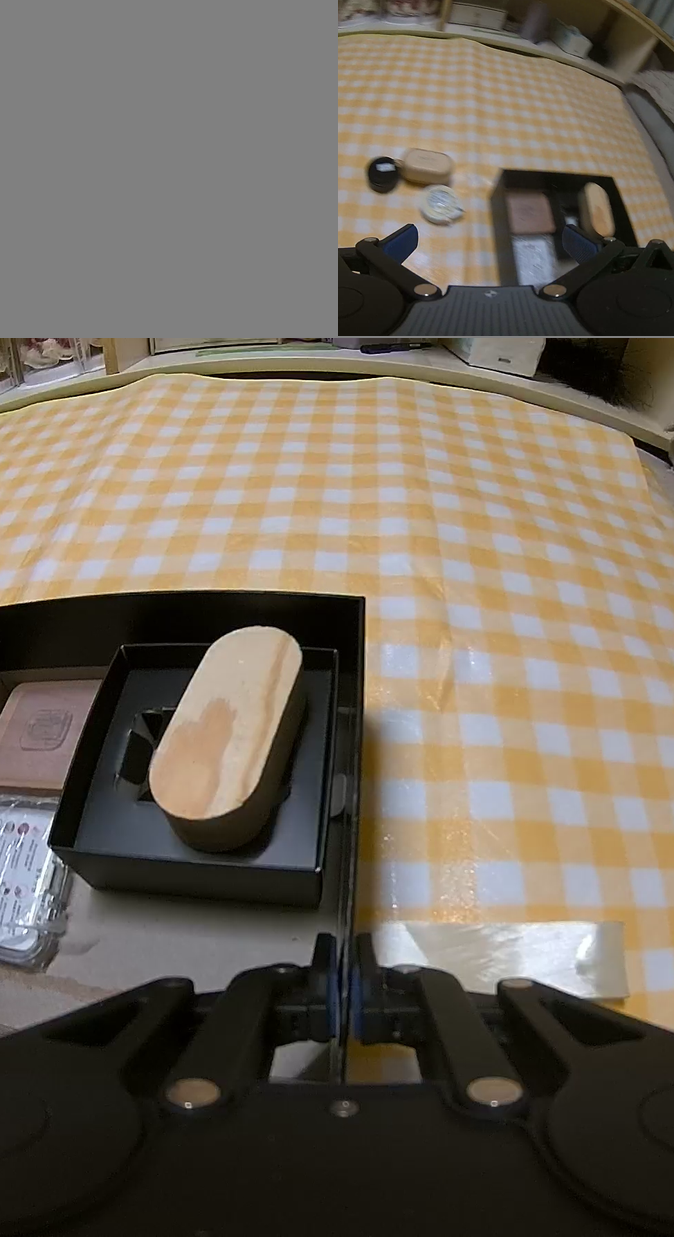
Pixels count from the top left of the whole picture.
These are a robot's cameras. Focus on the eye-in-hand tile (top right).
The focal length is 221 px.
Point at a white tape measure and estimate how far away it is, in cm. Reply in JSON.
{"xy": [440, 204], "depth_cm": 27.2}
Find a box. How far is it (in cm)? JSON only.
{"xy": [497, 196], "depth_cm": 27.5}
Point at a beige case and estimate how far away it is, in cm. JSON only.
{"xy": [428, 165], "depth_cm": 27.6}
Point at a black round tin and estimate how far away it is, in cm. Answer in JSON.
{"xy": [382, 173], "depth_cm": 26.6}
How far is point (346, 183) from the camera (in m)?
0.254
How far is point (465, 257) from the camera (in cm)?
25.6
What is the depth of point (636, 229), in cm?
34.8
